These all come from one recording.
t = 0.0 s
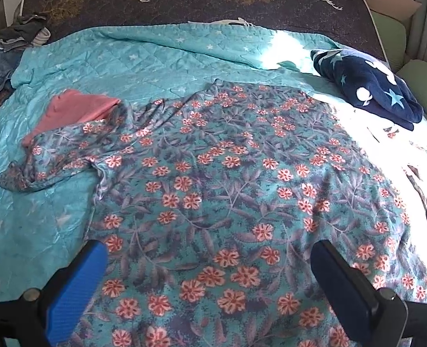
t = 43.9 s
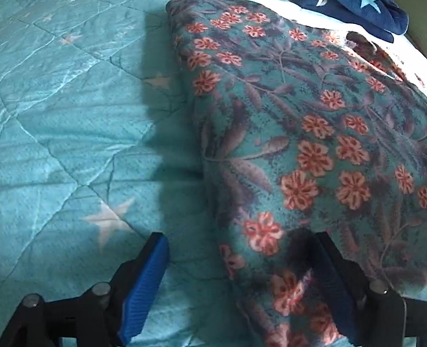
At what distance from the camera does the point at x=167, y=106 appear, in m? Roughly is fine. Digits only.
0.17

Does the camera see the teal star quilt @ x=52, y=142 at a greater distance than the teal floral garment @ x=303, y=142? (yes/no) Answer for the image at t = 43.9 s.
yes

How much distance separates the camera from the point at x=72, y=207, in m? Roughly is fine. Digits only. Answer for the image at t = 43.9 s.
0.13

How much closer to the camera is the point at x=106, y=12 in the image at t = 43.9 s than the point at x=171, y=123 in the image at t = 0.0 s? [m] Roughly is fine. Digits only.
0.09

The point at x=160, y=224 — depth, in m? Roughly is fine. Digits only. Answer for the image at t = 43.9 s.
0.13

